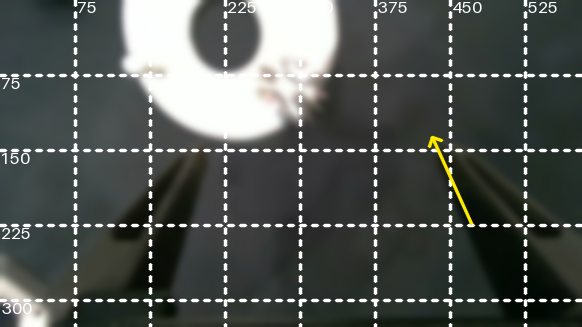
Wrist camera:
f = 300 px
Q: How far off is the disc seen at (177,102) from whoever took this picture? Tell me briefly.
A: Approximately 8 in.
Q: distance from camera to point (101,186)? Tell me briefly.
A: 10 in, roughly.
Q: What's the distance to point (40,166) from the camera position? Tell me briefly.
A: It's 10 in away.
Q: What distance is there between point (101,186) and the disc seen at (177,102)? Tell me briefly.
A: Best guess: 4 in.
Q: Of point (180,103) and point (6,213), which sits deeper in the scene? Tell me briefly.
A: Probably point (6,213).
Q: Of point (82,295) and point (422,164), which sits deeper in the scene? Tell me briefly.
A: Point (422,164) sits farther back.
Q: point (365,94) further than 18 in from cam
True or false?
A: False
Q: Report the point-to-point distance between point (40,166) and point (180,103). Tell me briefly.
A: Estimated: 5 in.
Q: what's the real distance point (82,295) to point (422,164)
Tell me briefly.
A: approx 9 in
